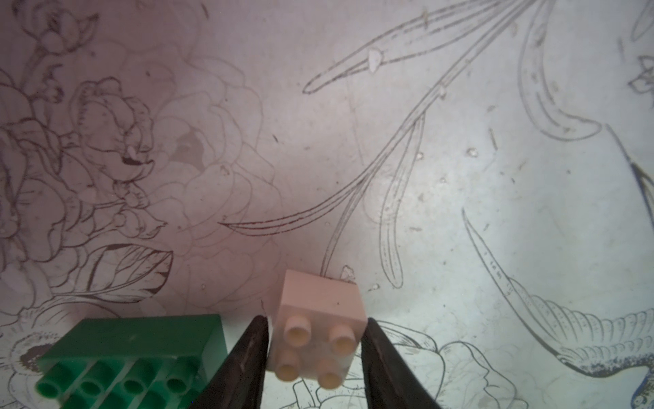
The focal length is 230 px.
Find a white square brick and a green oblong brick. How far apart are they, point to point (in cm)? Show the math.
White square brick: at (318, 318), depth ≈ 8.1 cm
Green oblong brick: at (134, 350), depth ≈ 8.9 cm
Gap in the image plane ≈ 7.3 cm
Depth gap = 8.9 - 8.1 = 0.8 cm
Distance = √(gap in the image plane² + depth gap²) = √(7.3² + 0.8²) = 7.3 cm
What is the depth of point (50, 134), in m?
0.081
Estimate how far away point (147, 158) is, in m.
0.084
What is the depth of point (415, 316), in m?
0.105
